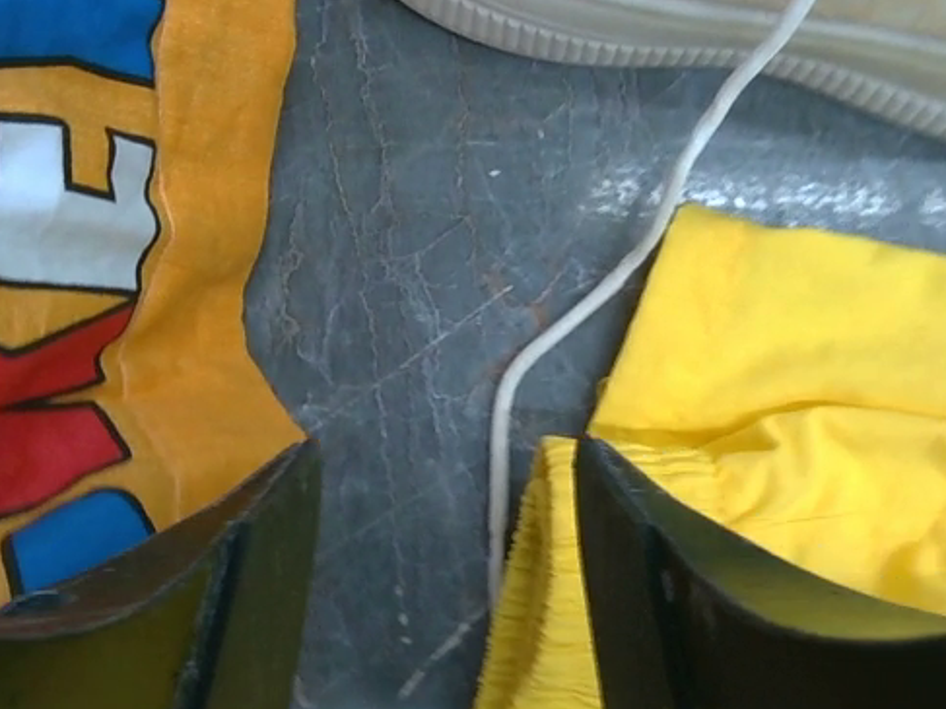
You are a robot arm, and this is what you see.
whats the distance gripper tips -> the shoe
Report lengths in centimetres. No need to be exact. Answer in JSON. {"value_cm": 17}
